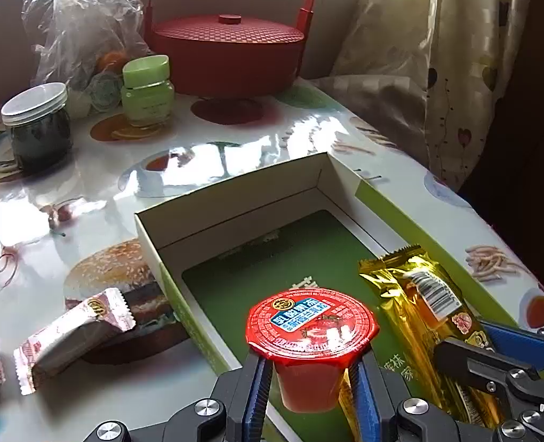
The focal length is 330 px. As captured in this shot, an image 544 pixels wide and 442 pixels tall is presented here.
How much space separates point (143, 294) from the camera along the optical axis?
17.8 cm

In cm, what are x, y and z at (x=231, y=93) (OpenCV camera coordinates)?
(-5.2, -15.7, 38.1)

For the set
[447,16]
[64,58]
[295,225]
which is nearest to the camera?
[295,225]

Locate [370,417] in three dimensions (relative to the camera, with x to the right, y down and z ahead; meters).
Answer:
(0.024, 0.050, 0.070)

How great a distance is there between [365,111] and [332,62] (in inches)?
7.36

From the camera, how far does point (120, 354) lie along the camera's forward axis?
0.491 ft

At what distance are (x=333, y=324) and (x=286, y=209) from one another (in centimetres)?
13.9

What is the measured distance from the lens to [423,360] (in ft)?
0.473

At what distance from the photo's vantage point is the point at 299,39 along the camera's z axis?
39.3cm

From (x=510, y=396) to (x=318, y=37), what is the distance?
724mm

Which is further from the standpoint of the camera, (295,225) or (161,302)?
(295,225)

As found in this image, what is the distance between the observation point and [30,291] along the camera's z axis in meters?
0.165

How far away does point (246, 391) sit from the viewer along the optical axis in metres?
0.083

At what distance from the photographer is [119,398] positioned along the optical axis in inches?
5.23

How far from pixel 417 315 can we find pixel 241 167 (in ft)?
0.615

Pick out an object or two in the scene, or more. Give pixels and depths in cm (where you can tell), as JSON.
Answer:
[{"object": "green jar", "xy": [147, 90], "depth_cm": 29.2}, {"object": "plastic bag", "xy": [80, 16]}, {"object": "curtain", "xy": [443, 37], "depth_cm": 50.7}, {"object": "red-lidded jelly cup", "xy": [311, 330], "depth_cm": 10.7}, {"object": "red lidded basket", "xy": [224, 48], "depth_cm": 34.0}, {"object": "gold bar", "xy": [422, 309], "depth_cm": 14.8}]

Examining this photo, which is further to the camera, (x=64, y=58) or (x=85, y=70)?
(x=85, y=70)

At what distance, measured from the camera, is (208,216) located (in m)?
0.209
